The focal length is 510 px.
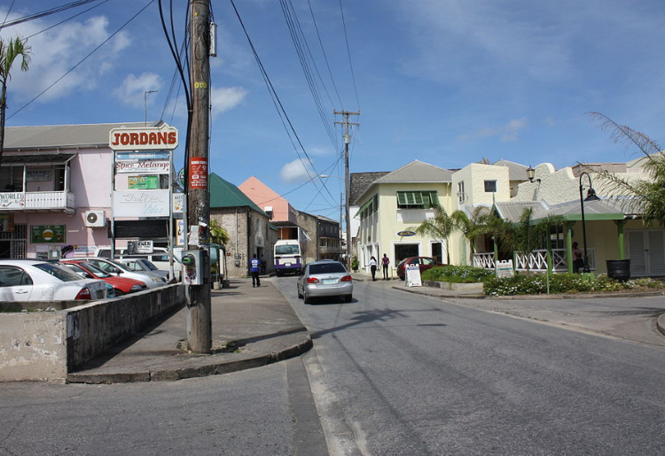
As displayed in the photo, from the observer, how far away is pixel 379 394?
19.3 ft

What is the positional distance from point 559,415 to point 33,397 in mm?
5642

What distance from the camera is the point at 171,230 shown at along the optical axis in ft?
58.9

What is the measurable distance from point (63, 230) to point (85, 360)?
25934 mm

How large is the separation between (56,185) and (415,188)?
22428 mm

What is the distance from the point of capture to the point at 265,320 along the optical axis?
12148 millimetres

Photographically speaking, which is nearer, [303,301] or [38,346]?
[38,346]

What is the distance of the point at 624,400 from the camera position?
534 centimetres

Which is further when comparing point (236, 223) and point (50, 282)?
point (236, 223)

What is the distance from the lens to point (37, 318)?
644cm

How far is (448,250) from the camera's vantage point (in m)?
33.1

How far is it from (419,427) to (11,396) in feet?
15.1

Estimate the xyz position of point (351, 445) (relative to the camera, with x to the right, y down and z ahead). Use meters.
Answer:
(0.16, 1.87, 4.43)

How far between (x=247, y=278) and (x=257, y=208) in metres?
10.2

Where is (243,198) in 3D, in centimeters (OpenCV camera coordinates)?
(-800, -263, 4625)

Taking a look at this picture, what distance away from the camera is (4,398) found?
5785 mm

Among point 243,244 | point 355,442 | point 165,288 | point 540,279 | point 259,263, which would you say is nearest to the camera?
point 355,442

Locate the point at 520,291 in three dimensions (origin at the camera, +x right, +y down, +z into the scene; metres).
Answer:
(6.52, 2.22, 17.89)

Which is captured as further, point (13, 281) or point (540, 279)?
point (540, 279)

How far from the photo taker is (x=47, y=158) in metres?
29.1

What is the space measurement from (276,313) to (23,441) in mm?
9530

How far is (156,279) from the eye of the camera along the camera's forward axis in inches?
673

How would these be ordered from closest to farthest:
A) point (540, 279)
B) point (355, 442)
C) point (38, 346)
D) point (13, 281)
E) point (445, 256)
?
point (355, 442), point (38, 346), point (13, 281), point (540, 279), point (445, 256)
